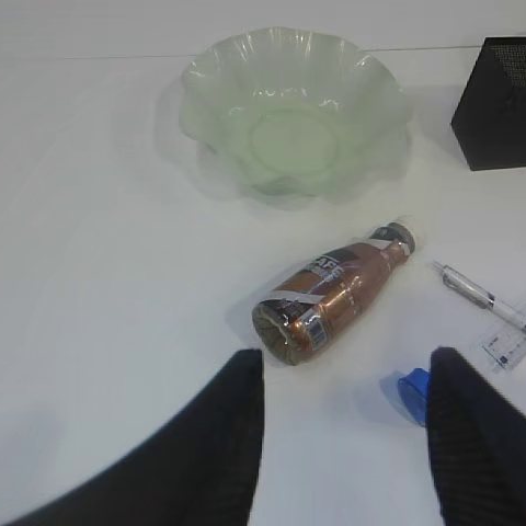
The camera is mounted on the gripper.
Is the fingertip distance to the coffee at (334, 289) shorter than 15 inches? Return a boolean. true
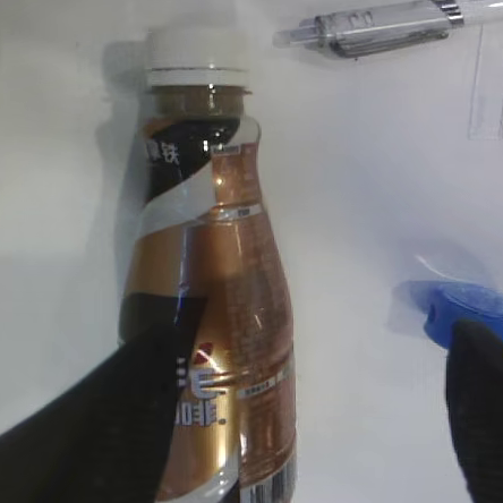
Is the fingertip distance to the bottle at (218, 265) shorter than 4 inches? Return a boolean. true
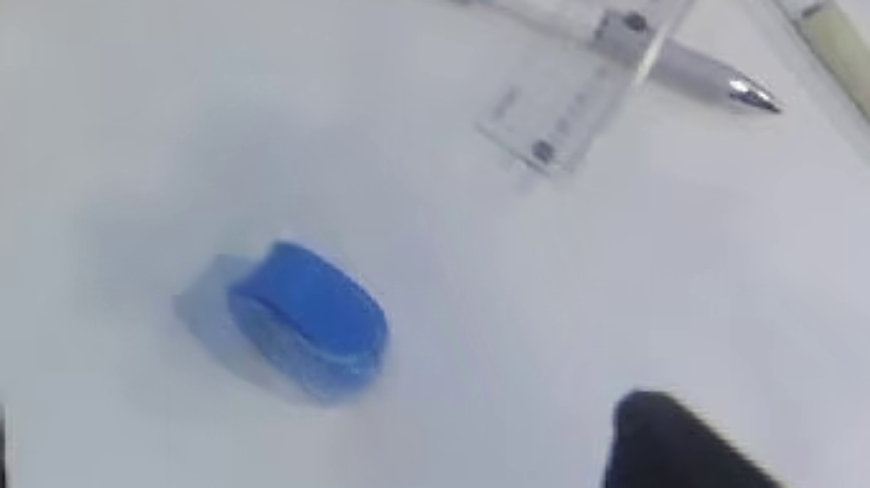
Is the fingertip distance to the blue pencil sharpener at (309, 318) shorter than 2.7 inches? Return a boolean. false
